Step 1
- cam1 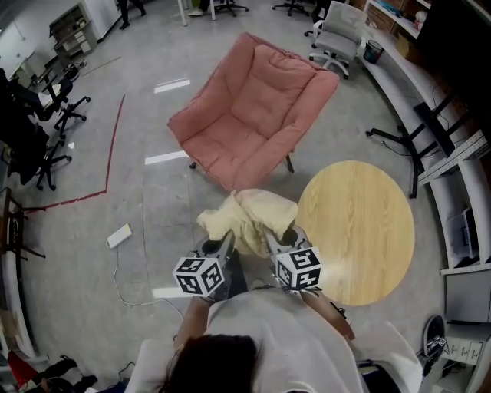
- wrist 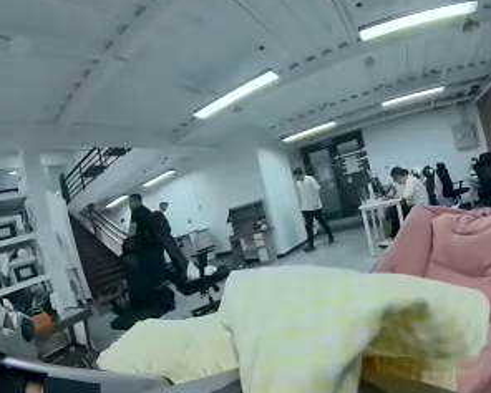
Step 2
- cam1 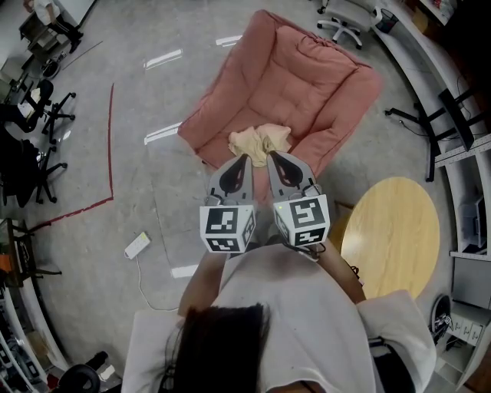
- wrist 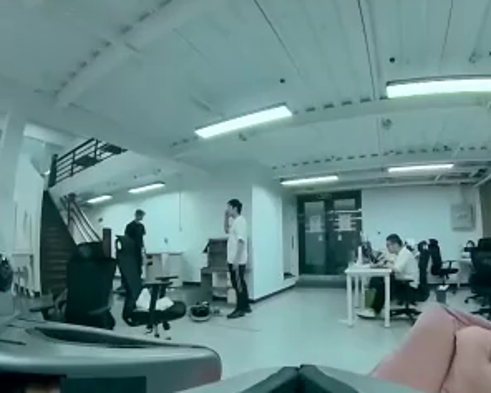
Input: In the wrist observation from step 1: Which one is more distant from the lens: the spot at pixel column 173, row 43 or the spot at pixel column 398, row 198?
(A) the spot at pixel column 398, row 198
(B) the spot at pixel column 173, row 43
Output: A
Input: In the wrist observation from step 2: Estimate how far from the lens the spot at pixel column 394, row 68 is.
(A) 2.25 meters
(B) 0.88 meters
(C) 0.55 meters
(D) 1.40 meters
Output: A
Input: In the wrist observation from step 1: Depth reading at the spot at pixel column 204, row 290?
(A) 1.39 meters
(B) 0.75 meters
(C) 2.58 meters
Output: C
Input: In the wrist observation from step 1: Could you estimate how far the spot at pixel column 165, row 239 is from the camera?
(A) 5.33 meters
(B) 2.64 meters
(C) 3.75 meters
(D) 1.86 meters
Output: B
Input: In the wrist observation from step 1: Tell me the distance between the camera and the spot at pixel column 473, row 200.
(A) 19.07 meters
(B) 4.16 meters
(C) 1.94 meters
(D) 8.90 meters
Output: B
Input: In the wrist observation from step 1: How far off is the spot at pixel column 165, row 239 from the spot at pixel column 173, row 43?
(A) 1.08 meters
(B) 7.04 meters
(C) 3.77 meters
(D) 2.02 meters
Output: D
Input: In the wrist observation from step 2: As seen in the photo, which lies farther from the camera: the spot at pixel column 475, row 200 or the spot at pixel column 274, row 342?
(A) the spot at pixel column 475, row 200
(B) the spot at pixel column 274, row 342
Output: A
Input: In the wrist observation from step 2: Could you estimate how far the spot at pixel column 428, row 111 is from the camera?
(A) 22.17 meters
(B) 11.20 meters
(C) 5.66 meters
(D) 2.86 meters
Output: D
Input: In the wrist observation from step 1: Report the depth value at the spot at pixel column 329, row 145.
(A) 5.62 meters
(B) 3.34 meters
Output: A
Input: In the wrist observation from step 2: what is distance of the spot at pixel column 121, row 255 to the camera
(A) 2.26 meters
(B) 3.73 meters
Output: A
